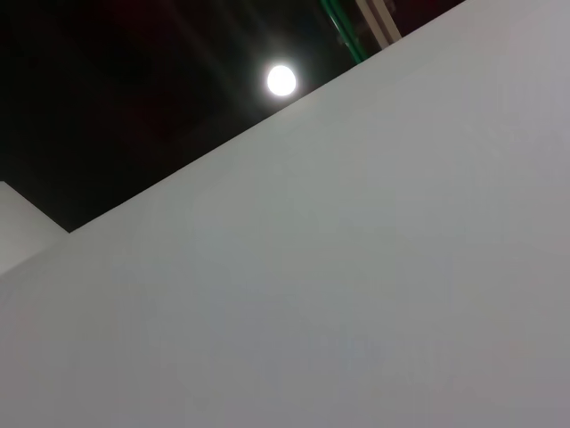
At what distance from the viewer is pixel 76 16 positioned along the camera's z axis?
359.5 centimetres

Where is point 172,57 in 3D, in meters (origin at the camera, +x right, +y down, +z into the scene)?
(-0.815, -1.084, 3.728)

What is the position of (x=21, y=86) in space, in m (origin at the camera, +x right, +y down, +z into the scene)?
(-1.867, -0.896, 3.779)

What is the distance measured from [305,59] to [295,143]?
2776mm

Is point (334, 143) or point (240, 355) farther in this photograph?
point (334, 143)

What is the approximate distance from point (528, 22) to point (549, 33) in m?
0.078

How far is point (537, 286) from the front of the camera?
0.548m

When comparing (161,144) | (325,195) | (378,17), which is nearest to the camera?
(325,195)

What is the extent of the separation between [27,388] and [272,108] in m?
3.187

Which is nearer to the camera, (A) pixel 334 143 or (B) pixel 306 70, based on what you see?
(A) pixel 334 143

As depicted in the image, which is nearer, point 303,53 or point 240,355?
point 240,355

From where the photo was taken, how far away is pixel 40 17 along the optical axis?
11.769 feet

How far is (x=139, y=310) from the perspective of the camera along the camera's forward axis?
93.9 centimetres

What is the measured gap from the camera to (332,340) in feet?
2.098

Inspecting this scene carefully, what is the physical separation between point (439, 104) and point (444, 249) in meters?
0.355

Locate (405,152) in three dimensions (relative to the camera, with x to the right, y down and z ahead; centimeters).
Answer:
(18.2, -9.9, 85.9)

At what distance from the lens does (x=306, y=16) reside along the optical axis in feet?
11.820

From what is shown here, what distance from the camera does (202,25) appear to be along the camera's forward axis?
364.0 centimetres

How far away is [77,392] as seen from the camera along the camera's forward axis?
84.7cm

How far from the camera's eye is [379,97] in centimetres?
106.6

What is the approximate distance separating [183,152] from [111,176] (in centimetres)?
59.0

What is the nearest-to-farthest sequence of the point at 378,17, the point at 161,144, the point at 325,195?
the point at 325,195 < the point at 378,17 < the point at 161,144

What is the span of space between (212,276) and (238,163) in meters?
0.379
